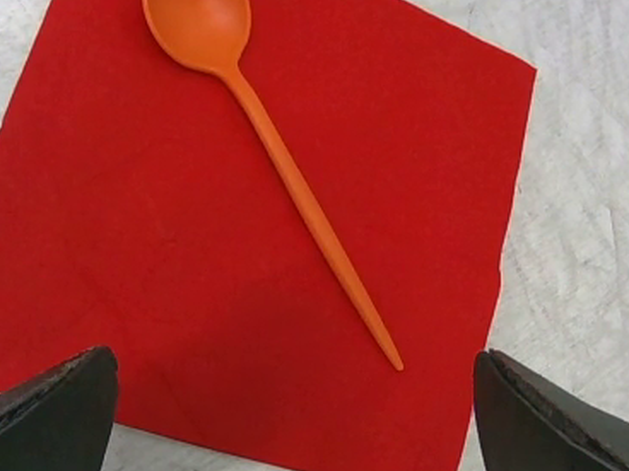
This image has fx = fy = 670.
Along the camera's viewing axis, the square red paper napkin near (118, 210) is 236 mm out.
The distance from the spot at pixel (611, 434) to the square red paper napkin near (118, 210) is 184 mm.
The Euclidean distance from the spot at pixel (486, 369) to the spot at pixel (491, 268) measures 149 mm.
Measured from the camera, the spot at pixel (491, 268) is 284 mm away.
Along the camera's viewing axis, the spot at pixel (192, 362) is 233 mm out.
Between the spot at pixel (55, 348) and the spot at pixel (166, 116), the distance is 92 mm.
